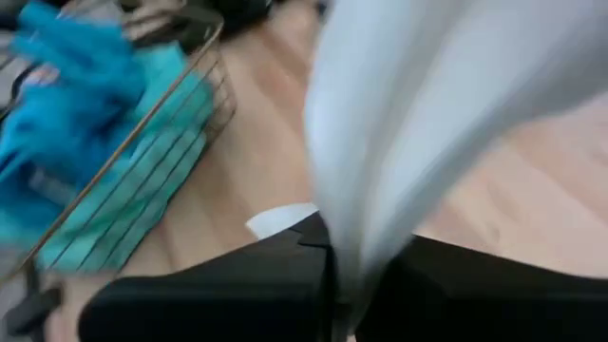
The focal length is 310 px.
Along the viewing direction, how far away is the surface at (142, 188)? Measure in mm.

298 millimeters

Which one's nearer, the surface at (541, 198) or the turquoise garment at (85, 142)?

The turquoise garment at (85, 142)

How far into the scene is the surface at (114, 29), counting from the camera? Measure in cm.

29.8 centimeters

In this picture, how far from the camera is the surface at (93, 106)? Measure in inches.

10.6 inches

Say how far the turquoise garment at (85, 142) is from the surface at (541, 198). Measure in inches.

16.1 inches

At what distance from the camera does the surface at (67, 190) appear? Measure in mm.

247 millimeters

